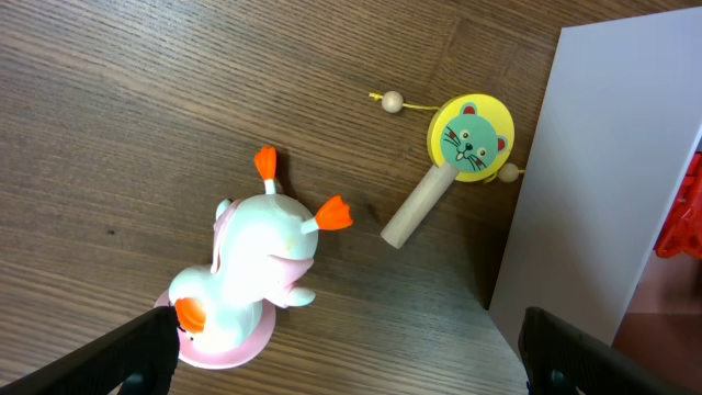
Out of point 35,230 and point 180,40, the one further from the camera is point 35,230.
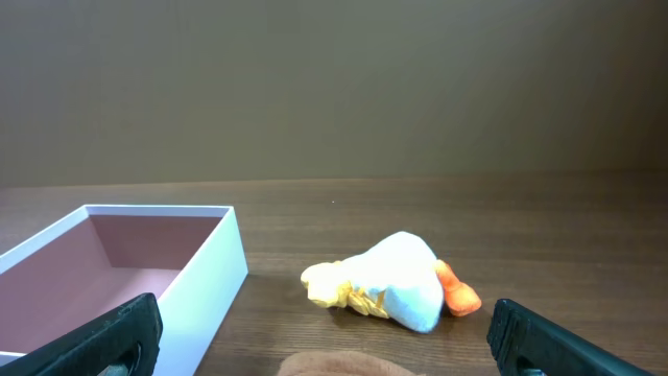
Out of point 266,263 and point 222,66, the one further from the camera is point 222,66.
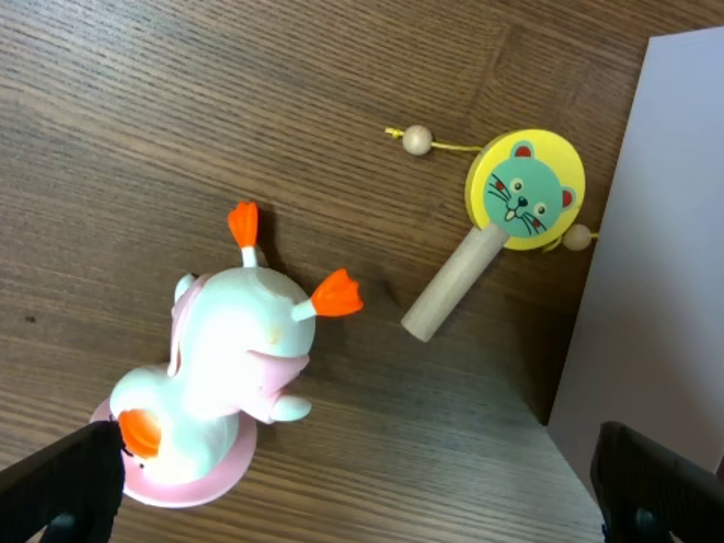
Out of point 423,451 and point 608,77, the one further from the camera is point 423,451.
